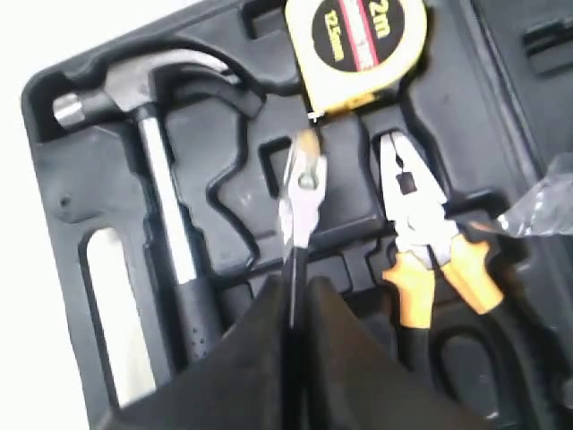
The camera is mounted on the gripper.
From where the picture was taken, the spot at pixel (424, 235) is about 0.188 metres away.
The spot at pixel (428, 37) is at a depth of 0.188 metres.
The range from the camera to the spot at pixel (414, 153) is 0.192 metres.
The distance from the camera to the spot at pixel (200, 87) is 0.224 metres.
